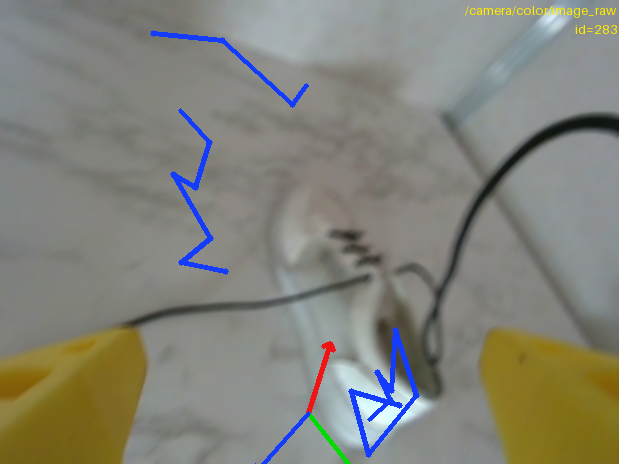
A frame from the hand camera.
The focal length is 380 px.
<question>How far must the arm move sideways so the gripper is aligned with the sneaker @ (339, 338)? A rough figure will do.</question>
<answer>2 centimeters to the right</answer>
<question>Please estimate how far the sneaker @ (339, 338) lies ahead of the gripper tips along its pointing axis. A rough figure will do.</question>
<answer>approx. 14 centimeters</answer>
